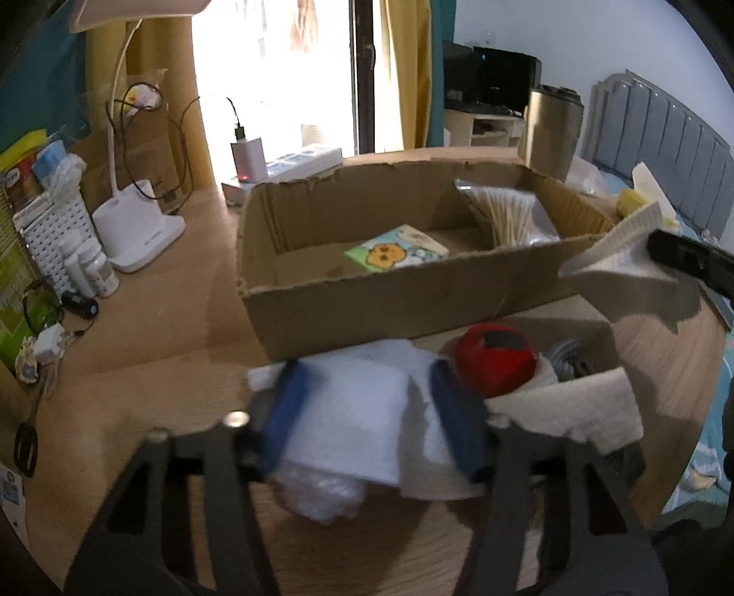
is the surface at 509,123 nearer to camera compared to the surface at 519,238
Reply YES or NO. NO.
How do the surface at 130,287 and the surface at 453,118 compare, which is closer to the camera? Between the surface at 130,287 and the surface at 453,118, the one that comes first in depth is the surface at 130,287.
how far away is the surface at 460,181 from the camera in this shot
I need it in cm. From the viewpoint of this photo, the surface at 460,181 is 22.8cm away.
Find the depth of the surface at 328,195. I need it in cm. The z-distance from the camera to the surface at 328,195 is 21.4cm.
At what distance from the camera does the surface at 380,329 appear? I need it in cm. The photo places the surface at 380,329 at a depth of 15.2cm.
